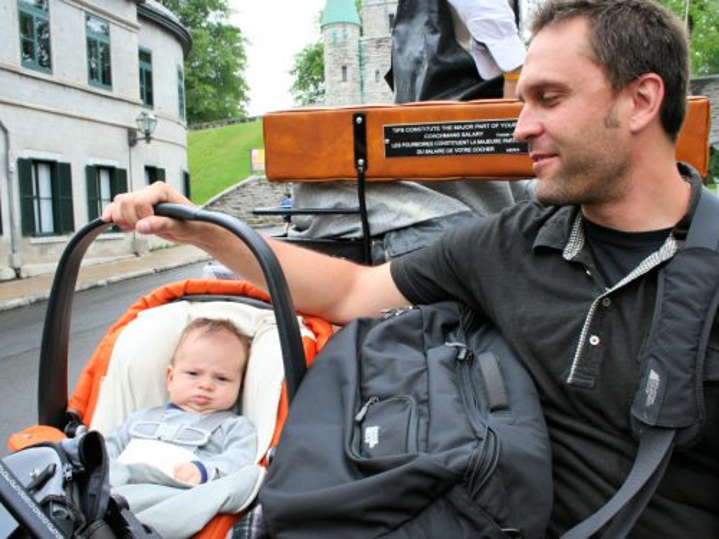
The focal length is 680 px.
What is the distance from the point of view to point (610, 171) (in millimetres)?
1638

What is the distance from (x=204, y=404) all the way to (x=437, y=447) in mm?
1014

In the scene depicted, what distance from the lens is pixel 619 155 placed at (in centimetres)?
163

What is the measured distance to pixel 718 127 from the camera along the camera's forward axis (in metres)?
39.8

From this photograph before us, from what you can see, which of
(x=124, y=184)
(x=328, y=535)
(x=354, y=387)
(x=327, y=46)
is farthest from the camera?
(x=327, y=46)

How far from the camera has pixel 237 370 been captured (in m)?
2.19

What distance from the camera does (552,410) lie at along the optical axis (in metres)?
1.64

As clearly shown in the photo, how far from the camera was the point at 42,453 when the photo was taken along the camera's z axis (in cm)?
146

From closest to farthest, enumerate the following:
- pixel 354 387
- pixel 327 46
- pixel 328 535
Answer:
pixel 328 535 → pixel 354 387 → pixel 327 46

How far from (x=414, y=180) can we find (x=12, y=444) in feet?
4.92

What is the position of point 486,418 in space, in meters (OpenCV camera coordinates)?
(0.27, 0.32, 1.45)

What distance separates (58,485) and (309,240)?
1422 millimetres

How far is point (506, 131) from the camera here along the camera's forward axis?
2.32 meters

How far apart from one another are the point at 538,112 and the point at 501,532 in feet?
3.26

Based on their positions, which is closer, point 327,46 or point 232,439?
point 232,439

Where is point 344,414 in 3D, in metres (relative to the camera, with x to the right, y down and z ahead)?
(-0.03, 0.32, 1.51)

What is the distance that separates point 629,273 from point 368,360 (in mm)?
662

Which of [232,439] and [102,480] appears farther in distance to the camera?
[232,439]

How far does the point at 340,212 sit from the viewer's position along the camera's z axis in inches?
97.9

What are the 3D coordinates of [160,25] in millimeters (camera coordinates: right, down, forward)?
(-6190, -7606, 21397)

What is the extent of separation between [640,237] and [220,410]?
1346mm

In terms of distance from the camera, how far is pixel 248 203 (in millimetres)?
32138

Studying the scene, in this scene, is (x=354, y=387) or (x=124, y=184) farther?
(x=124, y=184)
